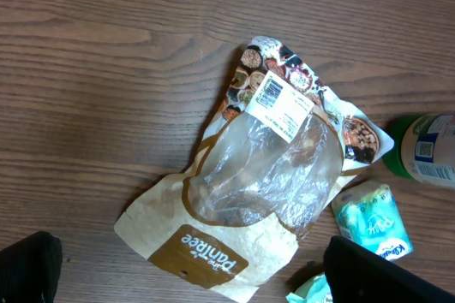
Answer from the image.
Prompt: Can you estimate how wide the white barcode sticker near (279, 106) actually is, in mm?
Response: Just about 46 millimetres.

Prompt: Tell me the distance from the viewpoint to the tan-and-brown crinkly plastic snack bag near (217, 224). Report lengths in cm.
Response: That's 22.4 centimetres.

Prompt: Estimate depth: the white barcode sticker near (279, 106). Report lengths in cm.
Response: I'd estimate 22.1 centimetres.

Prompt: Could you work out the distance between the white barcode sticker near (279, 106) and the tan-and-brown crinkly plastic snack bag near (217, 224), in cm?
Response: Best guess: 10.7 centimetres.

